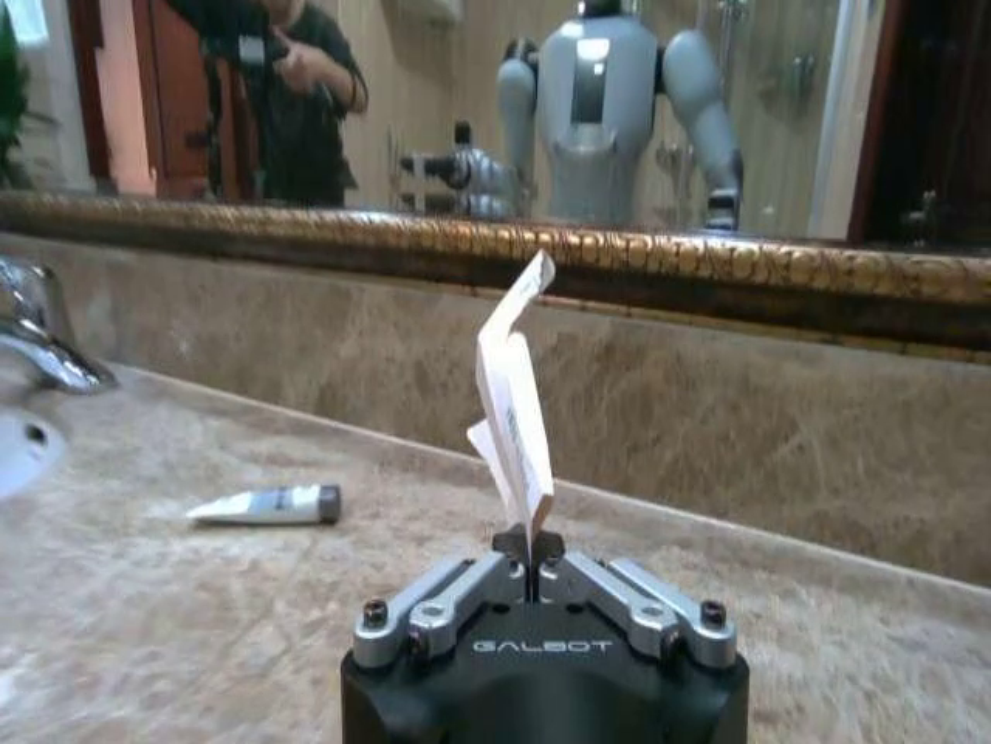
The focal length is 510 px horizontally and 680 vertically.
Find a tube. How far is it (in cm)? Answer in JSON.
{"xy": [264, 506], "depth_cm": 39.7}
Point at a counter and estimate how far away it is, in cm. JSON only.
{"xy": [186, 620], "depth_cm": 31.5}
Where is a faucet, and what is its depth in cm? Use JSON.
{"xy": [39, 334], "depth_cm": 61.2}
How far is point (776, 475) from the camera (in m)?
0.40
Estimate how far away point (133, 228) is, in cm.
65.0
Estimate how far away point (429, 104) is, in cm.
286.4
